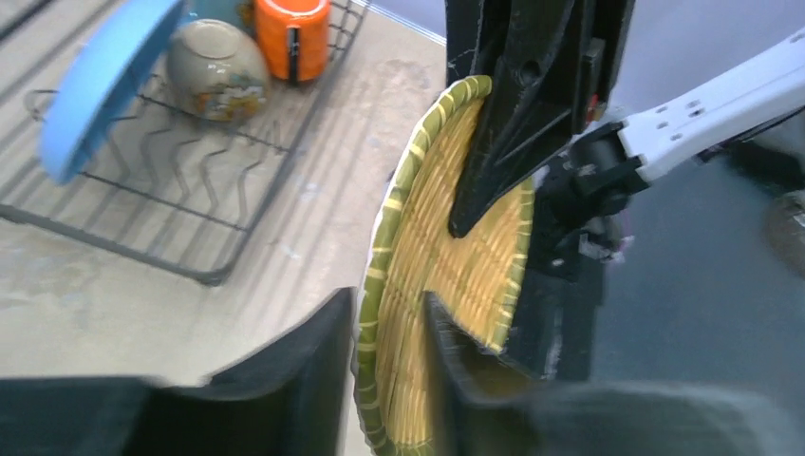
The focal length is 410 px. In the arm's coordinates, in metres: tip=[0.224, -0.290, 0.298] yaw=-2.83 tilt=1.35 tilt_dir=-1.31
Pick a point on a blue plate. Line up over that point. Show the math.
Blue plate: at (104, 80)
Where the gripper would land: (387, 297)
Error right in the picture ≈ -0.182 m
Error up in the picture ≈ 0.174 m
Picture right, in the arm's axes = (cos(yaw), sin(yaw)) = (cos(-2.83), sin(-2.83)) = (-0.952, -0.307)
Picture up, in the arm's axes = (-sin(yaw), cos(yaw)) = (0.307, -0.952)
Move = error right × picture right + error up × picture up = -0.182 × (-0.952, -0.307) + 0.174 × (0.307, -0.952) = (0.227, -0.110) m
Target = tip + move = (0.224, -0.290) + (0.227, -0.110) = (0.451, -0.400) m
Distance to move = √(0.227² + (-0.110)²) = 0.252 m
Lined up before moving (within 0.02 m)? 0.252 ≥ 0.02, so no
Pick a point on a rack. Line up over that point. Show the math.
Rack: at (172, 195)
Where the gripper would land: (387, 297)
Error right in the picture ≈ -0.181 m
Error up in the picture ≈ 0.189 m
Picture right, in the arm's axes = (cos(yaw), sin(yaw)) = (cos(-2.83), sin(-2.83)) = (-0.952, -0.307)
Picture up, in the arm's axes = (-sin(yaw), cos(yaw)) = (0.307, -0.952)
Move = error right × picture right + error up × picture up = -0.181 × (-0.952, -0.307) + 0.189 × (0.307, -0.952) = (0.230, -0.124) m
Target = tip + move = (0.224, -0.290) + (0.230, -0.124) = (0.454, -0.414) m
Distance to move = √(0.230² + (-0.124)²) = 0.261 m
Lined up before moving (within 0.02 m)? 0.261 ≥ 0.02, so no
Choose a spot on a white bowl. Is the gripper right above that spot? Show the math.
White bowl: at (216, 68)
Where the gripper would land: (387, 297)
Error right in the picture ≈ -0.149 m
Error up in the picture ≈ 0.300 m
Picture right, in the arm's axes = (cos(yaw), sin(yaw)) = (cos(-2.83), sin(-2.83)) = (-0.952, -0.307)
Picture up, in the arm's axes = (-sin(yaw), cos(yaw)) = (0.307, -0.952)
Move = error right × picture right + error up × picture up = -0.149 × (-0.952, -0.307) + 0.300 × (0.307, -0.952) = (0.234, -0.240) m
Target = tip + move = (0.224, -0.290) + (0.234, -0.240) = (0.458, -0.530) m
Distance to move = √(0.234² + (-0.240)²) = 0.335 m
Lined up (within 0.02 m)? 0.335 ≥ 0.02, so no
